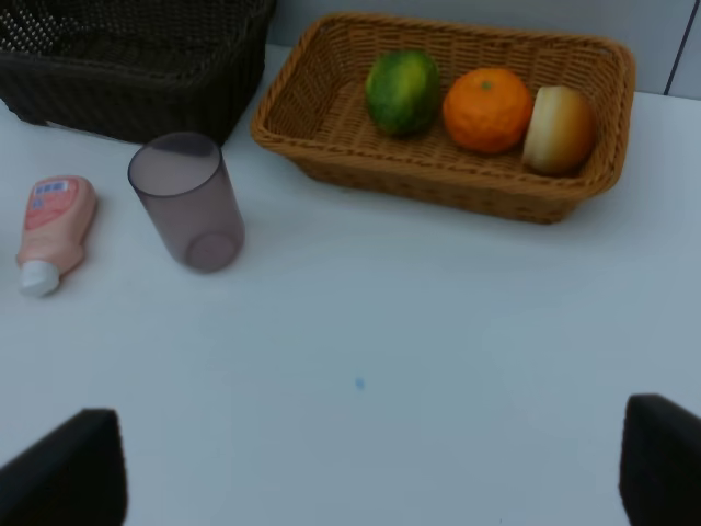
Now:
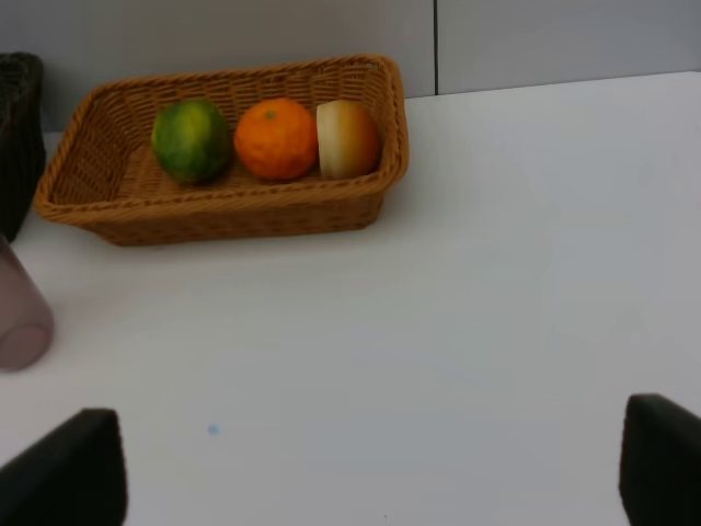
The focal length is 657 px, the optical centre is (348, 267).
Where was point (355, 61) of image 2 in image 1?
[590, 44]
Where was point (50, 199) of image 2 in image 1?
[265, 124]
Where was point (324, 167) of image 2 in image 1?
[528, 153]
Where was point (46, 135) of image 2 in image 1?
[268, 47]
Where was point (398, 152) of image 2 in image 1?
[612, 161]
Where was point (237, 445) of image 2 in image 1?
[379, 404]
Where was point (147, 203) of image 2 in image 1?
[350, 152]
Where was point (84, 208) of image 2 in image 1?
[294, 142]
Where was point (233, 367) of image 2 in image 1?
[390, 329]
